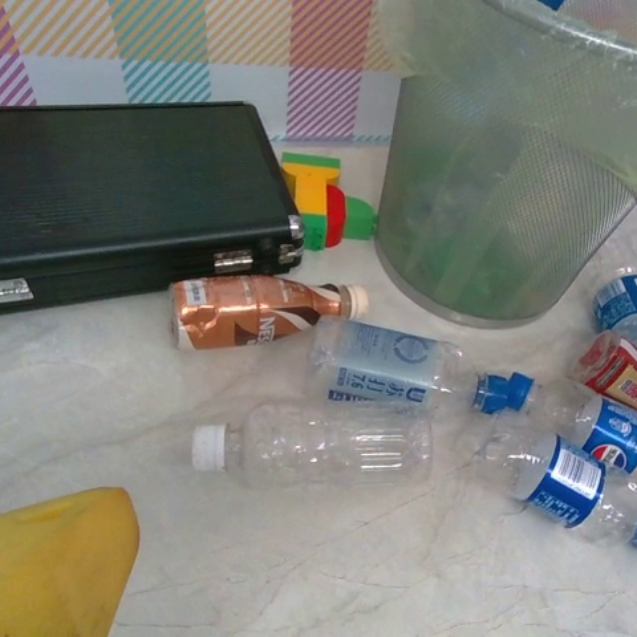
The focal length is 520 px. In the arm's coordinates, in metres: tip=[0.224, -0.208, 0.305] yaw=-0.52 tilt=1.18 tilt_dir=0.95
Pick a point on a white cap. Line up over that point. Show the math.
White cap: pixel (209, 449)
Where the gripper would land: below the image
Error right in the image ≈ -0.067 m
Error up in the image ≈ 0.124 m
Image right, in the arm's axes = (cos(yaw), sin(yaw)) = (cos(-0.52), sin(-0.52)) = (0.868, -0.497)
Image up, in the arm's axes = (-sin(yaw), cos(yaw)) = (0.497, 0.868)
Move = error right * image right + error up * image up = -0.067 * (0.868, -0.497) + 0.124 * (0.497, 0.868) = (0.003, 0.141) m
Goal = tip + move = (0.224, -0.208) + (0.003, 0.141) = (0.227, -0.067) m
Distance to move = sqrt(0.003^2 + 0.141^2) = 0.141 m
Lined up to begin with (within 0.02 m)? 0.141 >= 0.02, so no
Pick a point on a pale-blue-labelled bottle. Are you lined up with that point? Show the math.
Pale-blue-labelled bottle: pixel (386, 366)
Where the gripper would land: below the image
Error right in the image ≈ 0.048 m
Error up in the image ≈ 0.196 m
Image right, in the arm's axes = (cos(yaw), sin(yaw)) = (cos(-0.52), sin(-0.52)) = (0.868, -0.497)
Image up, in the arm's axes = (-sin(yaw), cos(yaw)) = (0.497, 0.868)
Move = error right * image right + error up * image up = 0.048 * (0.868, -0.497) + 0.196 * (0.497, 0.868) = (0.139, 0.146) m
Goal = tip + move = (0.224, -0.208) + (0.139, 0.146) = (0.363, -0.062) m
Distance to move = sqrt(0.139^2 + 0.146^2) = 0.202 m
Lined up (within 0.02 m)? 0.202 >= 0.02, so no
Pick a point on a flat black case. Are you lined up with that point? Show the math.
Flat black case: pixel (108, 199)
Where the gripper would land: below the image
Error right in the image ≈ -0.189 m
Error up in the image ≈ 0.320 m
Image right, in the arm's axes = (cos(yaw), sin(yaw)) = (cos(-0.52), sin(-0.52)) = (0.868, -0.497)
Image up, in the arm's axes = (-sin(yaw), cos(yaw)) = (0.497, 0.868)
Move = error right * image right + error up * image up = -0.189 * (0.868, -0.497) + 0.320 * (0.497, 0.868) = (-0.005, 0.372) m
Goal = tip + move = (0.224, -0.208) + (-0.005, 0.372) = (0.219, 0.164) m
Distance to move = sqrt((-0.005)^2 + 0.372^2) = 0.372 m
Lined up (within 0.02 m)? 0.372 >= 0.02, so no
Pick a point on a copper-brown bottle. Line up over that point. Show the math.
Copper-brown bottle: pixel (247, 313)
Where the gripper would land: below the image
Error right in the image ≈ -0.061 m
Error up in the image ≈ 0.233 m
Image right, in the arm's axes = (cos(yaw), sin(yaw)) = (cos(-0.52), sin(-0.52)) = (0.868, -0.497)
Image up, in the arm's axes = (-sin(yaw), cos(yaw)) = (0.497, 0.868)
Move = error right * image right + error up * image up = -0.061 * (0.868, -0.497) + 0.233 * (0.497, 0.868) = (0.063, 0.233) m
Goal = tip + move = (0.224, -0.208) + (0.063, 0.233) = (0.287, 0.025) m
Distance to move = sqrt(0.063^2 + 0.233^2) = 0.241 m
Lined up to begin with (within 0.02 m)? 0.241 >= 0.02, so no
